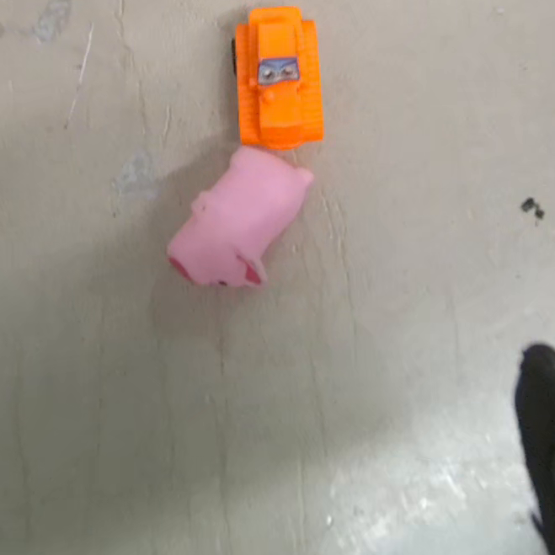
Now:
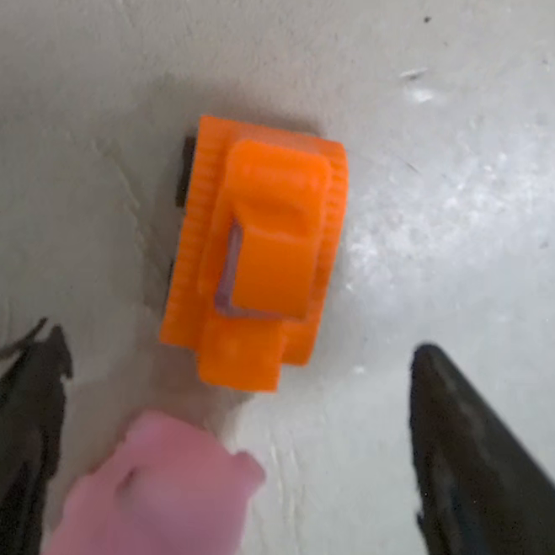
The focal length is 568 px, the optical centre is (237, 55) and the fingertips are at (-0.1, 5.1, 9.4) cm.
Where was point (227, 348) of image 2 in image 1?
[268, 99]
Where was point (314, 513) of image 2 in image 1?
[353, 247]
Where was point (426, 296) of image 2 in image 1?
[408, 102]
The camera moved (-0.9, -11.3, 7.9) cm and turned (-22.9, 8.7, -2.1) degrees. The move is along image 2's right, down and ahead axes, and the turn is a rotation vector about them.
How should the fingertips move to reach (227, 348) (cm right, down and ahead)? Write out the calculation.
Match in image 1: (268, 99)
Lens distortion: small
Corrected for the turn = (268, 99) rotated by (22.9, -8.7, 2.1) degrees = (182, -136)
Shift in y = -136 − 348 = -484 px
Pixels from centre = -136 − 55 = -191 px
Depth = (focal length × move down − pixels from centre × move ahead) / shift = (568 × (-11.3) − (-191) × 7.9) / (-484) = (-6418.4 − (-1508.9)) / (-484) = -4909.5 / (-484) = 10.1 cm
Right of the camera ≈ -0.2 cm
Down from the camera ≈ 4.9 cm
From the fingertips = (right, down, depth) − fingertips = (-0.2, 4.9, 10.1) − (-0.1, 5.1, 9.4) = (-0.1, -0.2, 0.7) cm
Between the fingers? maybe
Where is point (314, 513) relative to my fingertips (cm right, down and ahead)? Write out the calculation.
Match in image 1: (353, 247)
Lens distortion: small
Corrected for the turn = (353, 247) rotated by (22.9, -8.7, 2.1) degrees = (258, 14)
Shift in y = 14 − 513 = -499 px
Pixels from centre = 14 − 55 = -41 px
Depth = (focal length × move down − pixels from centre × move ahead) / shift = (568 × (-11.3) − (-41) × 7.9) / (-499) = (-6418.4 − (-323.9)) / (-499) = -6094.5 / (-499) = 12.2 cm
Right of the camera ≈ 1.7 cm
Down from the camera ≈ 9.2 cm
From the fingertips = (right, down, depth) − fingertips = (1.7, 9.2, 12.2) − (-0.1, 5.1, 9.4) = (1.8, 4.1, 2.8) cm
Between the fingers? no
